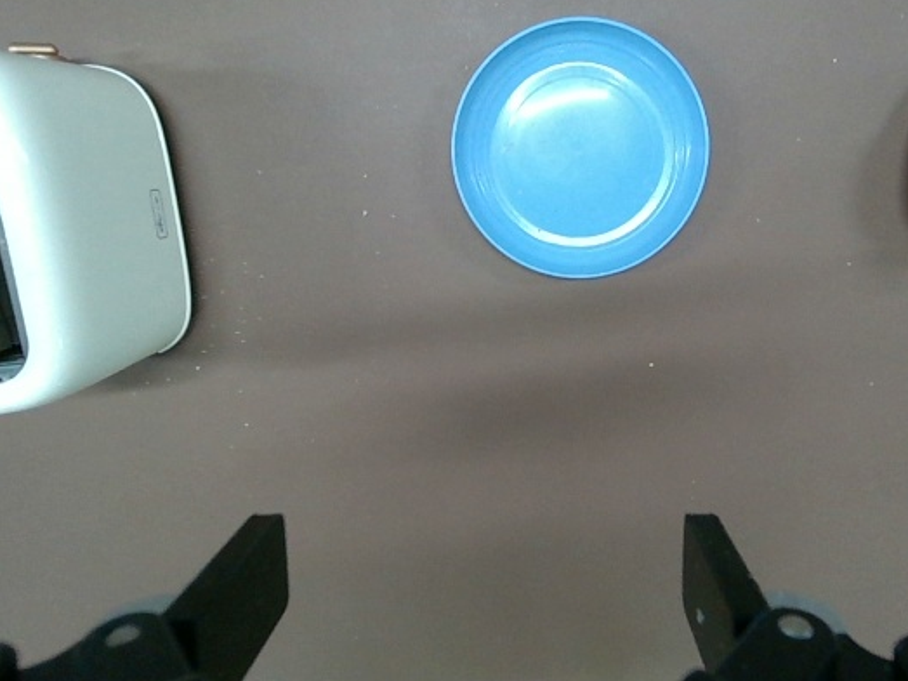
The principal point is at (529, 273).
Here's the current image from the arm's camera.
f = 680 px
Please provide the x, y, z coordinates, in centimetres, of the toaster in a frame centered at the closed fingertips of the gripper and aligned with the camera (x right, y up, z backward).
(-27.0, 6.7, -25.0)
